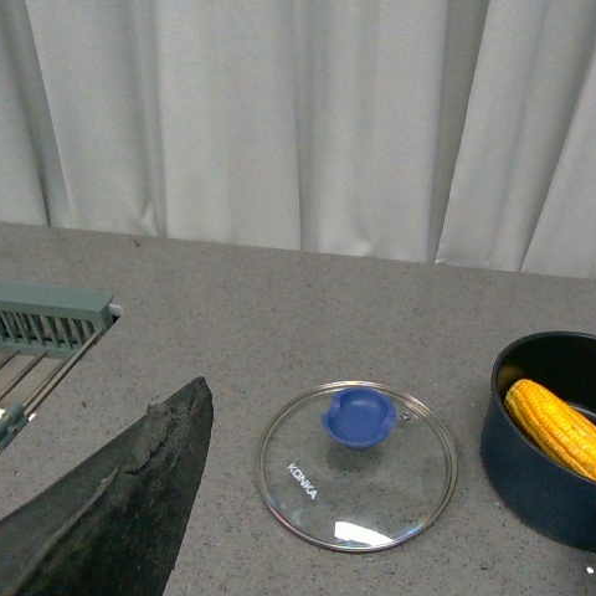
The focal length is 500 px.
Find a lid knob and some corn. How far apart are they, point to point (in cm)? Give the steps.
Lid knob: at (360, 416), depth ≈ 40.8 cm
Corn: at (556, 427), depth ≈ 38.7 cm
Difference across the image ≈ 15.4 cm
Depth difference = 40.8 - 38.7 = 2.1 cm
Straight-line distance = √(difference across the image² + depth difference²) = √(15.4² + 2.1²) = 15.5 cm
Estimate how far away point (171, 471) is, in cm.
8.1
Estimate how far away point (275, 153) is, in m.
0.654
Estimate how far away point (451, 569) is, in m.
0.350
